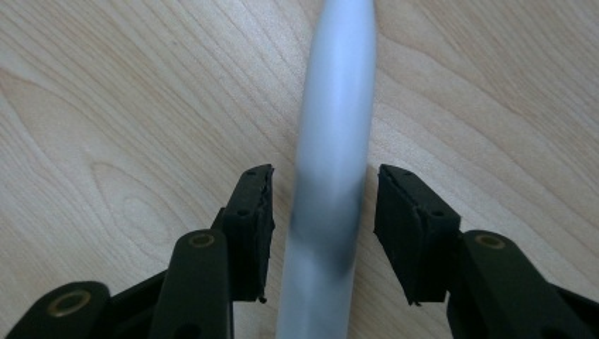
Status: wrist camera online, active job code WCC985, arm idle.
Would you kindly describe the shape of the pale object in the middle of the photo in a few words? Long, narrow and tapered
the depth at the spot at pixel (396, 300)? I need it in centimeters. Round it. 12 cm.
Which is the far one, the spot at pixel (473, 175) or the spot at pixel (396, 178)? The spot at pixel (473, 175).
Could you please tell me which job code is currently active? Job code WCC985
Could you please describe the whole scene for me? A smooth, pale white or bluish object lies on a light surface with a wood-grain pattern. Two black jaws are positioned on either side of it, with a gap between them and the object. The object runs out of view at the bottom of the photo.
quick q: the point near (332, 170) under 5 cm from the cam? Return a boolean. False
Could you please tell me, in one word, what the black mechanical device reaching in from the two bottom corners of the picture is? Gripper
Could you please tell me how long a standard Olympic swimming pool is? 50 metres
